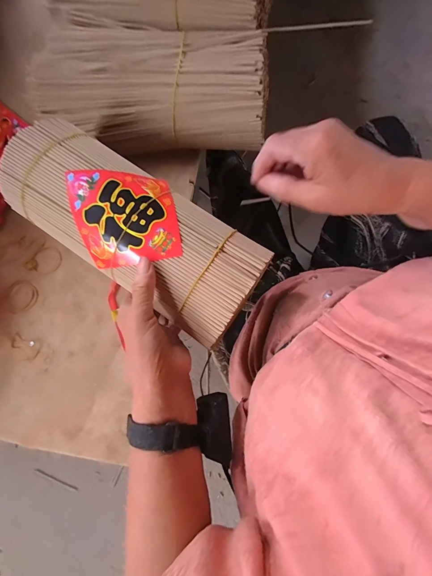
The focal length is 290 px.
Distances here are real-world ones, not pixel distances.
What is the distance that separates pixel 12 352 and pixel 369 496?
451 mm

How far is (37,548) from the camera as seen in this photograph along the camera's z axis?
747mm

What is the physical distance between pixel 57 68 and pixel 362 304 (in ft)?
1.643

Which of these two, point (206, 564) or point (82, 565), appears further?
point (82, 565)

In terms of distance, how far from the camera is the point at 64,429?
38.2 centimetres

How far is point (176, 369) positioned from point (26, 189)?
0.266 m

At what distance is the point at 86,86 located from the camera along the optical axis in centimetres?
40.0

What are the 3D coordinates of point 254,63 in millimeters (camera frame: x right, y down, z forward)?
(50, -291, 374)

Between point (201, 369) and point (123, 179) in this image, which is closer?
point (123, 179)

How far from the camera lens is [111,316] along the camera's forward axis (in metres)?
0.414

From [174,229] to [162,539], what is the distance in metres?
0.290

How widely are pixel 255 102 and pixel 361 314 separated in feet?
0.999

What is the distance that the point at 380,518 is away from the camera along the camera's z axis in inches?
5.85

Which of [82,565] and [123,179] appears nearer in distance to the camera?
[123,179]

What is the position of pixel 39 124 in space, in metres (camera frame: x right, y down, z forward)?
(-0.206, -0.191, 0.336)

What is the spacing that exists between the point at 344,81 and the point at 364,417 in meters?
1.254

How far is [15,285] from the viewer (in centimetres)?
42.8

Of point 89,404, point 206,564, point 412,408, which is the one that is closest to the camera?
point 412,408

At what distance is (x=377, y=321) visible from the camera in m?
0.261

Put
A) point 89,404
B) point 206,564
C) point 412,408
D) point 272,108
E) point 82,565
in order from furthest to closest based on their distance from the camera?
point 272,108
point 82,565
point 89,404
point 206,564
point 412,408

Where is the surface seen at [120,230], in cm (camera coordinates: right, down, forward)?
(-10.2, -6.2, 31.0)

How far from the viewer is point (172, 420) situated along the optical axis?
0.918 ft

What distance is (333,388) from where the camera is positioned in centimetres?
22.8
